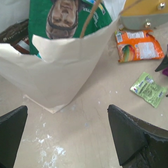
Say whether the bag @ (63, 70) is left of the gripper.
yes
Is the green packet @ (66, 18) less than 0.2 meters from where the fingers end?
no
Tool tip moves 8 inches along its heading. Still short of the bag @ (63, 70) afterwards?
no
